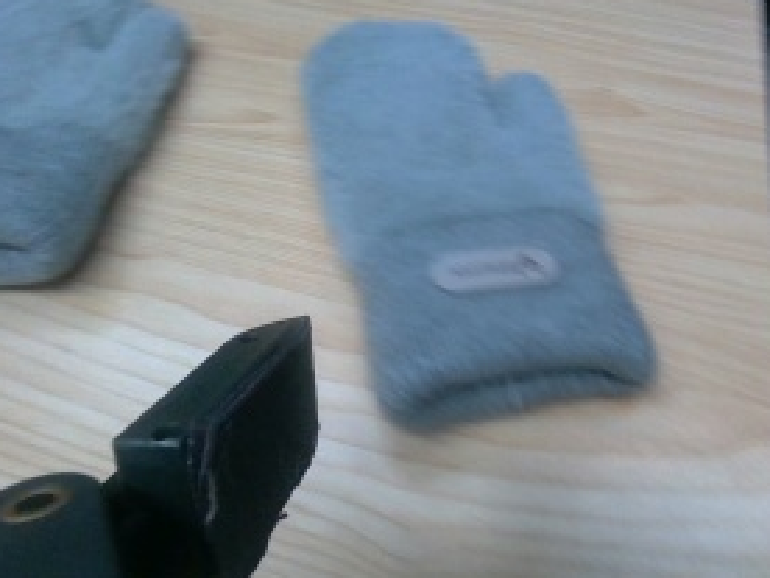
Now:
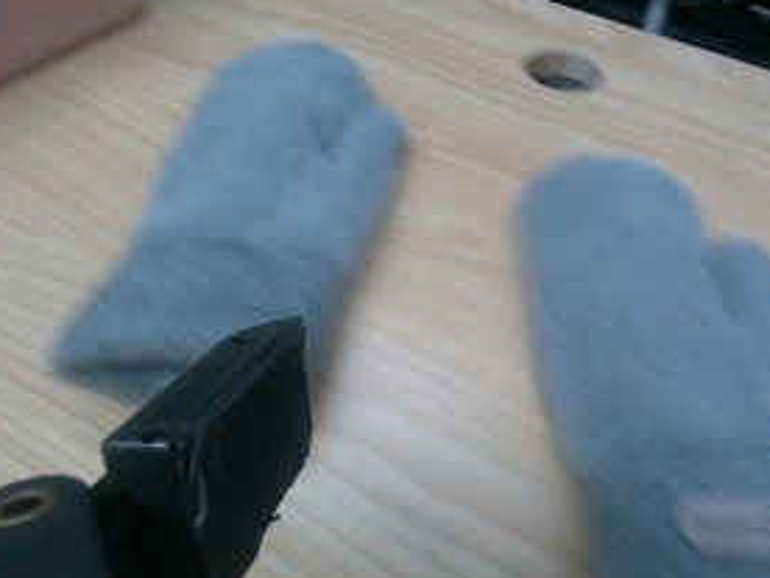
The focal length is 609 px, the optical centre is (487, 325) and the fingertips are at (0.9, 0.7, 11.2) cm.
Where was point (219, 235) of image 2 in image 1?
out of view
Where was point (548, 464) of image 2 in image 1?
[337, 282]
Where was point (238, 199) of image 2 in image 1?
out of view
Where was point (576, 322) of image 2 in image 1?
[346, 147]
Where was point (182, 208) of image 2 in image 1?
out of view
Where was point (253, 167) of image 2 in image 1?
[7, 61]
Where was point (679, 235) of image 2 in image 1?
[452, 70]
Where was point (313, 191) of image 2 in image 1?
[79, 78]
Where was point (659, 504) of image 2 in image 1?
[418, 266]
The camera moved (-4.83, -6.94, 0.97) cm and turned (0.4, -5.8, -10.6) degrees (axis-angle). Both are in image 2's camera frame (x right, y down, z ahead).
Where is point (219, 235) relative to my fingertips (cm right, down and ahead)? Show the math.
Same point in image 1: out of view, so can't triangulate
Depth by eye: about 22.4 cm
Right of the camera = (x - centre x) * depth / focal length = (219 - 487) * 22.4 / 609 = -9.9 cm
Down from the camera = (y - centre y) * depth / focal length = (235 - 325) * 22.4 / 609 = -3.3 cm
From the fingertips = (right, down, depth) - fingertips = (-9.9, -3.3, 22.4) - (0.9, 0.7, 11.2) = (-10.8, -4.0, 11.2) cm
Would the fingertips close on that exact spot? no
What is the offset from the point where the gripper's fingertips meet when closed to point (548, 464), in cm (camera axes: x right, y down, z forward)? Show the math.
Same point in image 1: (337, 282)
Lens distortion: small
With the camera's turn undone = (337, 282) rotated by (-0.4, 5.8, 10.6) degrees = (411, 266)
Shift in y = 266 - 464 = -198 px
Pixels from centre = 266 - 325 = -59 px
Depth = (focal length * move down - pixels from centre * move ahead) / shift = (609 * (-6.94) - (-59) * 0.97) / (-198) = (-4226.46 - (-57.23)) / (-198) = -4169.23 / (-198) = 21.1 cm
Right of the camera = (x - centre x) * depth / focal length = (548 - 487) * 21.1 / 609 = 2.1 cm
Down from the camera = (y - centre y) * depth / focal length = (464 - 325) * 21.1 / 609 = 4.8 cm
From the fingertips = (right, down, depth) - fingertips = (2.1, 4.8, 21.1) - (0.9, 0.7, 11.2) = (1.2, 4.1, 9.9) cm
Would the fingertips close on that exact spot? no
